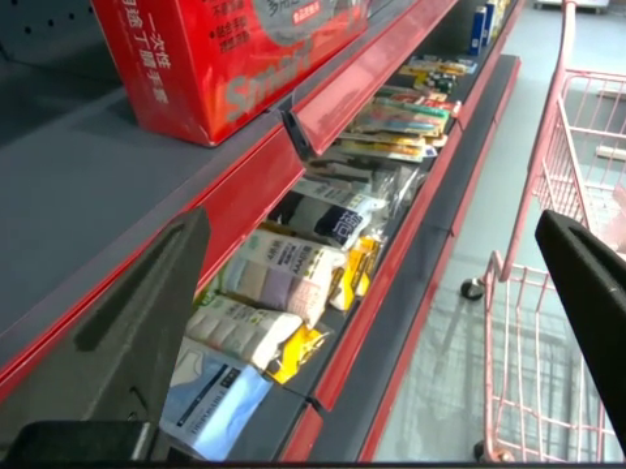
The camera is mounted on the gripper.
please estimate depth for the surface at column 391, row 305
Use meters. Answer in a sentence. The surface at column 391, row 305 appears at a camera distance of 1.144 metres.
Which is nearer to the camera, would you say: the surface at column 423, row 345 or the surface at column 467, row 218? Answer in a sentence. In the depth comparison of the surface at column 423, row 345 and the surface at column 467, row 218, the closer one is the surface at column 423, row 345.
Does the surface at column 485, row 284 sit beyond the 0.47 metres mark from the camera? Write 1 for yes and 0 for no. 1
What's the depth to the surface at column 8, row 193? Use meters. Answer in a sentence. From the lens, the surface at column 8, row 193 is about 0.272 metres away.
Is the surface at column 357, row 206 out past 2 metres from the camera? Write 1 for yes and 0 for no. 0
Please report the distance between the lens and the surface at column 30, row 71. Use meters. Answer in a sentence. The surface at column 30, row 71 appears at a camera distance of 0.426 metres.
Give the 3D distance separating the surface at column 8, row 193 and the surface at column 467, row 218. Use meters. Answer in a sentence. In the real scene, the surface at column 8, row 193 and the surface at column 467, row 218 are separated by 1.459 metres, point to point.
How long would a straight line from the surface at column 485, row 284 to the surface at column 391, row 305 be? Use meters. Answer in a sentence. The distance separating the surface at column 485, row 284 and the surface at column 391, row 305 is roughly 0.280 metres.
